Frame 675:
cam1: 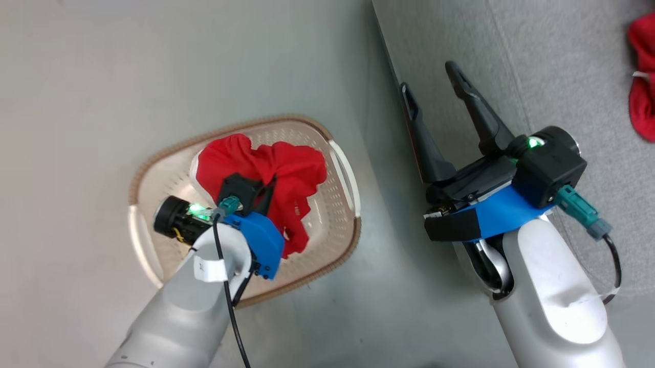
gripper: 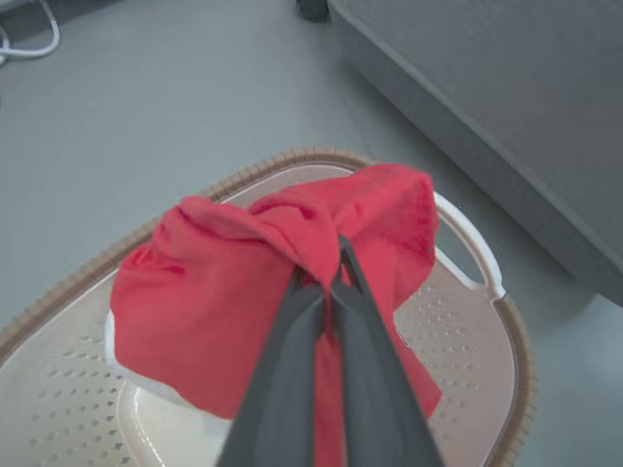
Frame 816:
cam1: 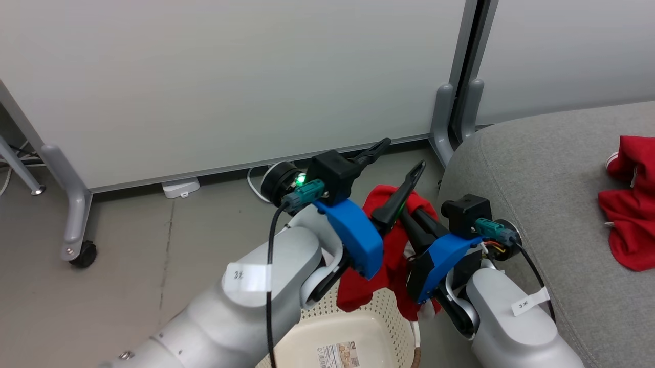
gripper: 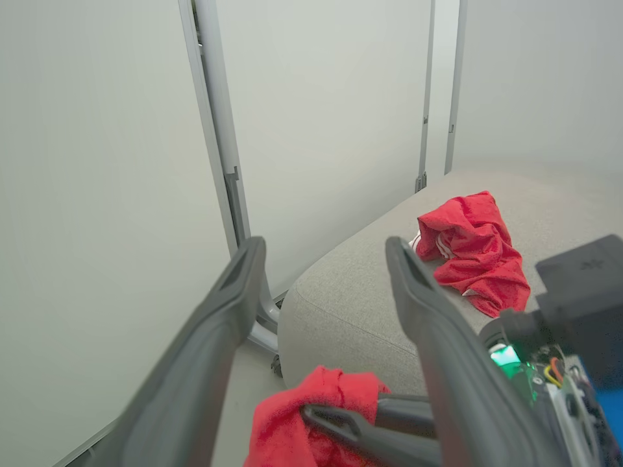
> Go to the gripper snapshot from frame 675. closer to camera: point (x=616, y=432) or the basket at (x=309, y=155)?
the basket at (x=309, y=155)
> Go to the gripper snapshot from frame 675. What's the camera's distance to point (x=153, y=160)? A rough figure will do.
around 0.39 metres
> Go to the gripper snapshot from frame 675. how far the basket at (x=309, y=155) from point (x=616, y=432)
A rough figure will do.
around 0.45 metres
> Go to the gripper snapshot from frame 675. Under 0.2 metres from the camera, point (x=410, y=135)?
no
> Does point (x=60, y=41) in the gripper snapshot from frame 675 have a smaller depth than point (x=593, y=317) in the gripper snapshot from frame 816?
no
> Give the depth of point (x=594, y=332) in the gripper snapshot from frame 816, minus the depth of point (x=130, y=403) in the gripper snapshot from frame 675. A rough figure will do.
-0.21 metres
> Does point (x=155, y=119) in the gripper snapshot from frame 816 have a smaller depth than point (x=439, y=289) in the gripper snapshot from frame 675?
no
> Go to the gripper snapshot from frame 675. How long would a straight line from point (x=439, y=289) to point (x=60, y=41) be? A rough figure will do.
around 0.58 metres
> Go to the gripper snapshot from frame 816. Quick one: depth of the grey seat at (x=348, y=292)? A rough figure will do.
around 0.53 metres
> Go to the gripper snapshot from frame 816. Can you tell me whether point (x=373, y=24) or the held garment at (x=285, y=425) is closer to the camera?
the held garment at (x=285, y=425)
